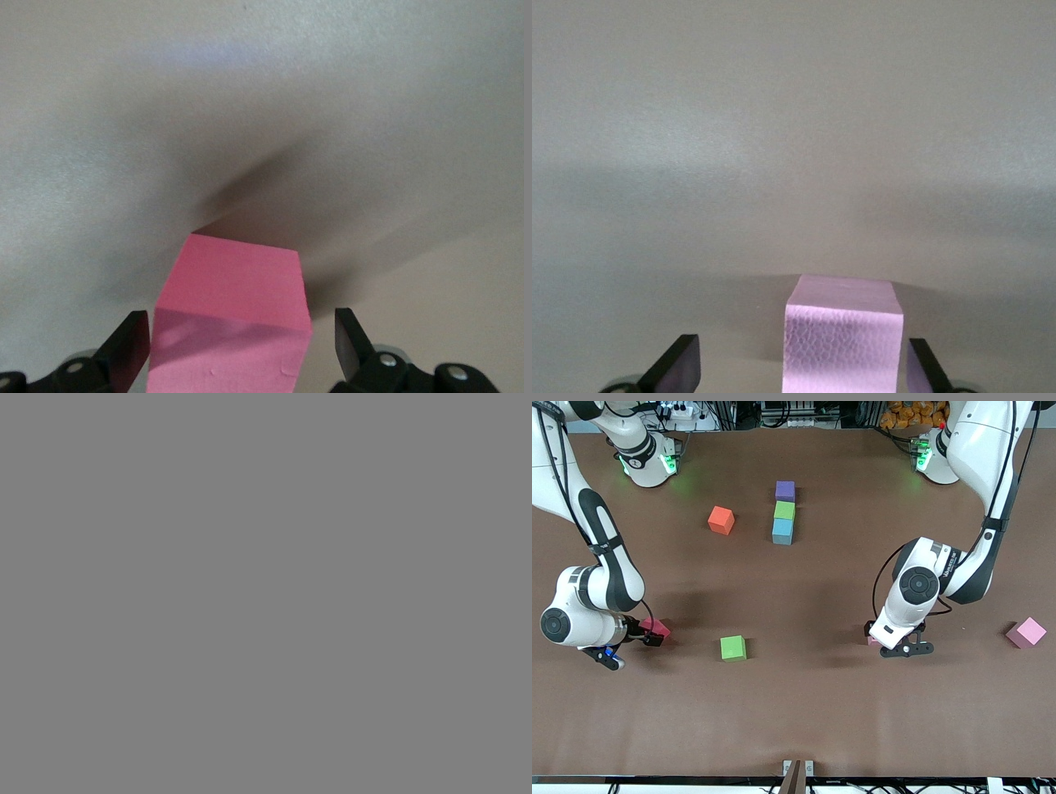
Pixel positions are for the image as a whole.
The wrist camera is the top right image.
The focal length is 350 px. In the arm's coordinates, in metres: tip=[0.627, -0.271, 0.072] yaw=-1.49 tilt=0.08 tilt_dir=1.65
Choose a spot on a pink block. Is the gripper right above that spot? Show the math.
Pink block: pixel (843, 350)
Going straight down, the gripper lands at: (807, 342)
Gap right in the image ≈ 0.018 m
Gap up in the image ≈ -0.003 m
Image right, in the arm's axes = (cos(yaw), sin(yaw)) = (cos(-1.49), sin(-1.49)) = (0.081, -0.997)
Image up, in the arm's axes = (-sin(yaw), cos(yaw)) = (0.997, 0.081)
Move = gap right × image right + gap up × image up = 0.018 × (0.081, -0.997) + (-0.003) × (0.997, 0.081) = (-0.002, -0.018) m
Target = tip + move = (0.627, -0.271) + (-0.002, -0.018) = (0.625, -0.289) m
Distance to move = √((-0.002)² + (-0.018)²) = 0.018 m
Lined up (within 0.02 m)? 0.018 < 0.02, so yes
